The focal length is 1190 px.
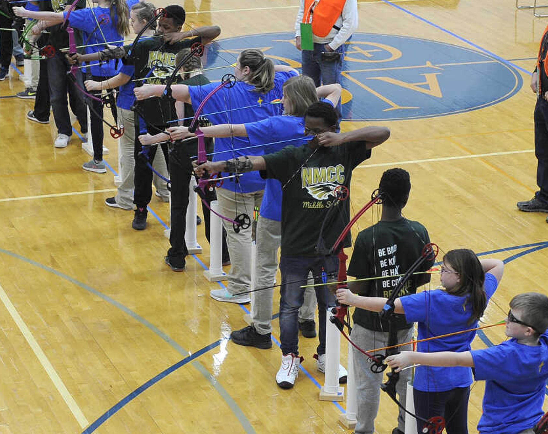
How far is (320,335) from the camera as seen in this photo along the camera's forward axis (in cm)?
796

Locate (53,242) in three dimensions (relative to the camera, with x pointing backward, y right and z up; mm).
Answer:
(-9678, -1778, -203)

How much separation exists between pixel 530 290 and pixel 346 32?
3511 mm

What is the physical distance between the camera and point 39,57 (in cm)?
1185

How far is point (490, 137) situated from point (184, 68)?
430 cm

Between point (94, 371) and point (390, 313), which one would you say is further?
point (94, 371)

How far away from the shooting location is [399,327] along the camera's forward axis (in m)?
6.54

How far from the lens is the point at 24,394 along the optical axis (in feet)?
24.8

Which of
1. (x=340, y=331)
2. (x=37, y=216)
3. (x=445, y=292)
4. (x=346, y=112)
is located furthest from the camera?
(x=346, y=112)

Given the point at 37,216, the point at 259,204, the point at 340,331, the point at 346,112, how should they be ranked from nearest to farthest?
1. the point at 340,331
2. the point at 259,204
3. the point at 37,216
4. the point at 346,112

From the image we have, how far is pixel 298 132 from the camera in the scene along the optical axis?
760cm

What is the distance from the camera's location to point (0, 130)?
1198cm

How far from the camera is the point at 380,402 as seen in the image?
761cm

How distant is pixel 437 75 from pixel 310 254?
22.9 feet

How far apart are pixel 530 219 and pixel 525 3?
7.59 meters

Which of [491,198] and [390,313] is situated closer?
[390,313]

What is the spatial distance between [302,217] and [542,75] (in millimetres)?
3642

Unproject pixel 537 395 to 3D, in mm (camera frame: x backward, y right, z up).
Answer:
(-5678, 1264, -858)

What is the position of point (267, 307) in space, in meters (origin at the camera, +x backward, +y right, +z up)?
(-8.19, -0.04, -0.62)

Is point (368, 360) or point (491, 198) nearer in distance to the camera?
point (368, 360)

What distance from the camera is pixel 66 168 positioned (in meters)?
11.1

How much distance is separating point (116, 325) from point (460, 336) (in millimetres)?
3245

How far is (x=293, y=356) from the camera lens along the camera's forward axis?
25.4 ft
